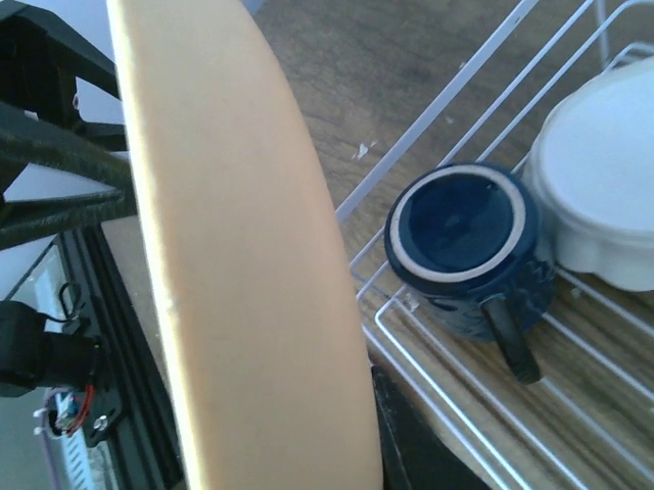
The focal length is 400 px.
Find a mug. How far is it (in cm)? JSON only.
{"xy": [465, 245], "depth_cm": 20.5}
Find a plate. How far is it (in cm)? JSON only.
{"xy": [245, 255], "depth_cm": 5.6}
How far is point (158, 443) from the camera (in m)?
0.41
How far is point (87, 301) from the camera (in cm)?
55.1
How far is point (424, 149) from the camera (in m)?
0.36
